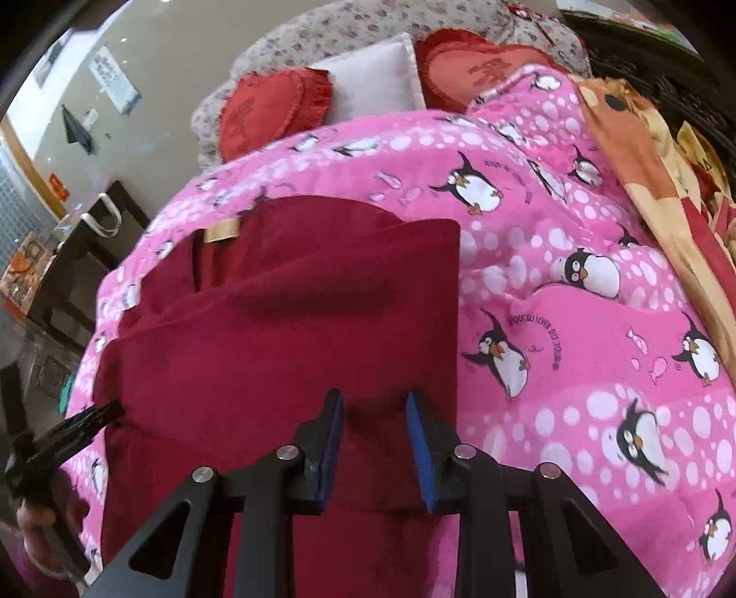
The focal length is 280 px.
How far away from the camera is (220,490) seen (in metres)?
0.062

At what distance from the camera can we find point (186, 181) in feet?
3.832

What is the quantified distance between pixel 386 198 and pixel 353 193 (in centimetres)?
2.7

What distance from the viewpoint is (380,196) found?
0.204m

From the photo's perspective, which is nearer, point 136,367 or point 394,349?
point 394,349

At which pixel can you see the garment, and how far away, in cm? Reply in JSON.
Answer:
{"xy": [285, 331], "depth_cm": 16.3}

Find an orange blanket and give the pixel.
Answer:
(644, 152)

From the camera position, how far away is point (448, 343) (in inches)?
5.29

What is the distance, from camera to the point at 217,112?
625 millimetres

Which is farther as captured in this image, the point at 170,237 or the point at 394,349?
the point at 170,237

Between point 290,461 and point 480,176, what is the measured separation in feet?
0.696

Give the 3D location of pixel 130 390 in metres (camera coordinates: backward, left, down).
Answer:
(-0.202, 0.237, 0.063)

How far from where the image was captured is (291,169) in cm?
24.4

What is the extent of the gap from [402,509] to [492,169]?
0.230 meters

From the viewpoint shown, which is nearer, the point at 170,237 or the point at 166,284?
the point at 166,284

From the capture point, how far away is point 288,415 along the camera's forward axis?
14.2 centimetres

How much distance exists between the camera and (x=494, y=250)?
0.574 ft

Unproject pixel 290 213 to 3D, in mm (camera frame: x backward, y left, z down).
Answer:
(-193, 59, -84)

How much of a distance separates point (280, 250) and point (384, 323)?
100 mm
